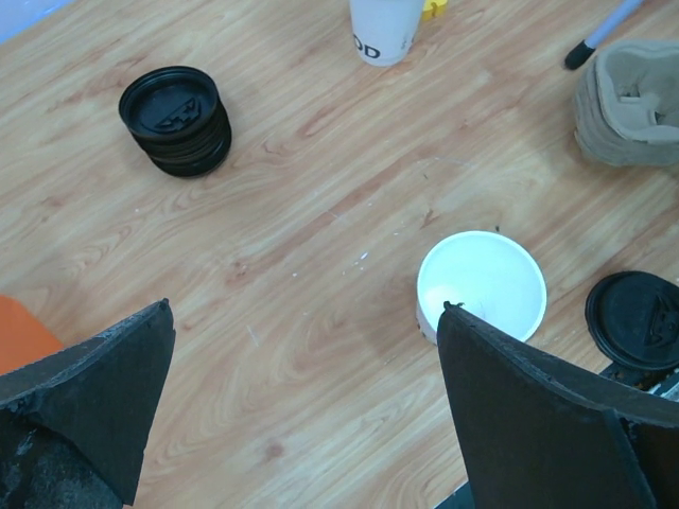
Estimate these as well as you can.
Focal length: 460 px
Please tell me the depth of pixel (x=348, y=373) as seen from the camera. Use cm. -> 41.9
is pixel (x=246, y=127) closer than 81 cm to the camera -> Yep.
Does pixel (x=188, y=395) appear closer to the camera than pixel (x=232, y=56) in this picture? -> Yep.
